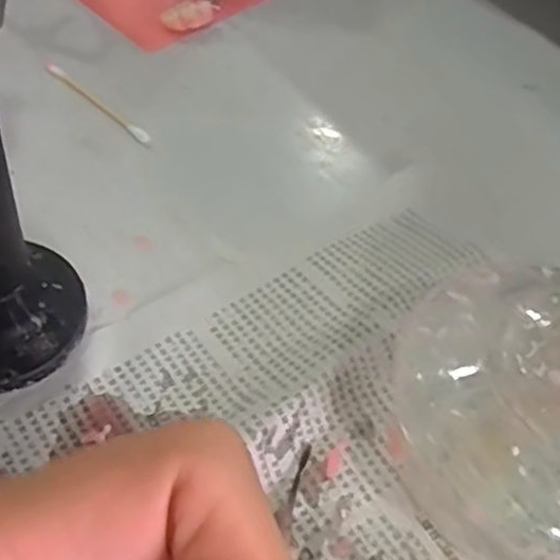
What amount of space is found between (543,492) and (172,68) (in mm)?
259

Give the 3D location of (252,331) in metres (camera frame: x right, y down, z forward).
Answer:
(-0.010, 0.019, 0.268)

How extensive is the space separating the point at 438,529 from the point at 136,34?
293 millimetres

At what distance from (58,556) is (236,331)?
171 mm

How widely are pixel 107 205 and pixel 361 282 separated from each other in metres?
0.109

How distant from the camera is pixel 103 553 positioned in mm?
99

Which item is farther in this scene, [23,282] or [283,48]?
[283,48]

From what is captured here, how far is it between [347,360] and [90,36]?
0.221 meters

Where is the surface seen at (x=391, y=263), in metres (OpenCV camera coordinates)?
(0.043, -0.007, 0.291)

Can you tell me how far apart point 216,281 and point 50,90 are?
13.3cm

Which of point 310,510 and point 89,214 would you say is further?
point 89,214

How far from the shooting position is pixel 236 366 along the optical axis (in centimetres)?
25.8

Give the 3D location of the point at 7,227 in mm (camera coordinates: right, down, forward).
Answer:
(-83, -16, 213)

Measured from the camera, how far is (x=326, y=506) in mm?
232

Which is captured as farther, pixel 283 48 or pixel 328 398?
pixel 283 48

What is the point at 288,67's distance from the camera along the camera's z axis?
380mm

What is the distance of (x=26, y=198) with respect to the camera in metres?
0.293

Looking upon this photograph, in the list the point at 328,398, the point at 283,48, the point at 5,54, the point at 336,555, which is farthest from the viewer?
the point at 283,48

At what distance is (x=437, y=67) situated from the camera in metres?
0.400

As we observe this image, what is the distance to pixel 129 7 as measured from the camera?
397 mm

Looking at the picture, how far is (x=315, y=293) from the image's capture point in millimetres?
279

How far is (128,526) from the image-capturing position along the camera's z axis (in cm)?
10.0

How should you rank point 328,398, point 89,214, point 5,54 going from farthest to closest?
point 5,54, point 89,214, point 328,398
